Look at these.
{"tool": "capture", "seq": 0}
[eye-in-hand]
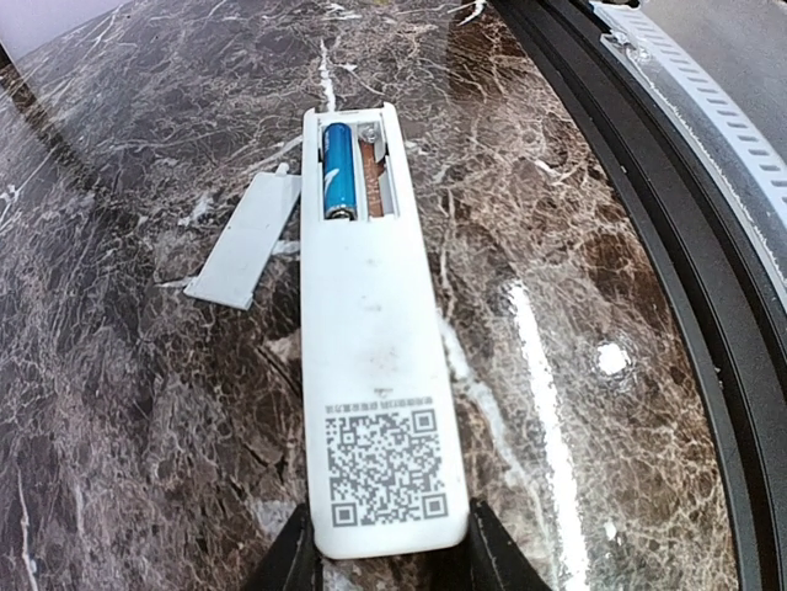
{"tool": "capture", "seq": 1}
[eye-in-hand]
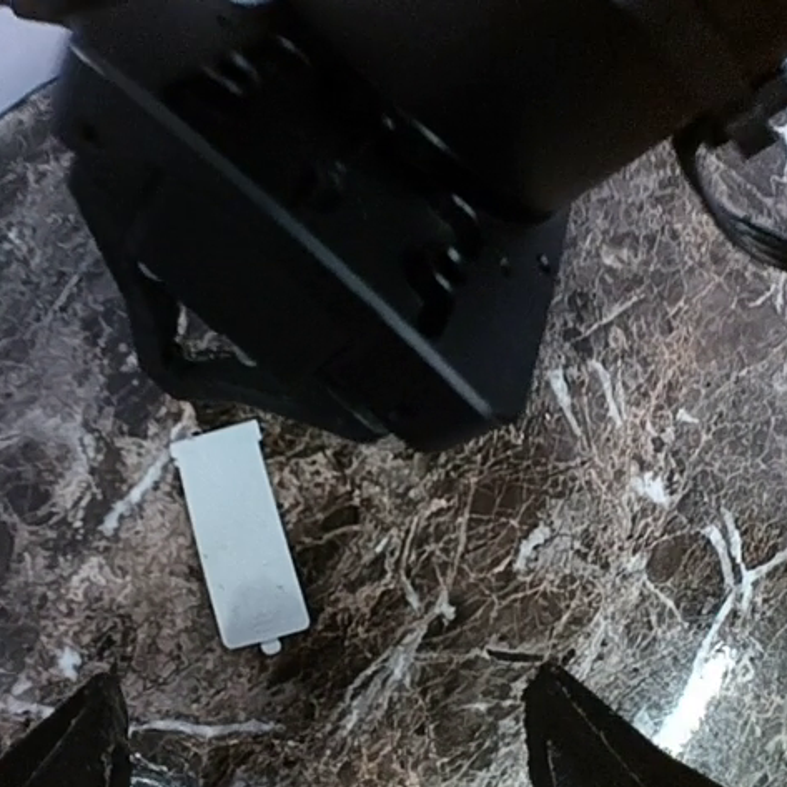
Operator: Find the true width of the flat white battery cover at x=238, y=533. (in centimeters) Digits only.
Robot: 2.5
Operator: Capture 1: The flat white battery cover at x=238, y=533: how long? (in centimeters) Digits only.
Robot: 6.5
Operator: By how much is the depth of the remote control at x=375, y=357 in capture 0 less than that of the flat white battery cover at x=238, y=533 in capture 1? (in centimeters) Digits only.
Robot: 5.7
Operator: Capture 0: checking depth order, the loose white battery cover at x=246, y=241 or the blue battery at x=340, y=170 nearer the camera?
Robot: blue battery
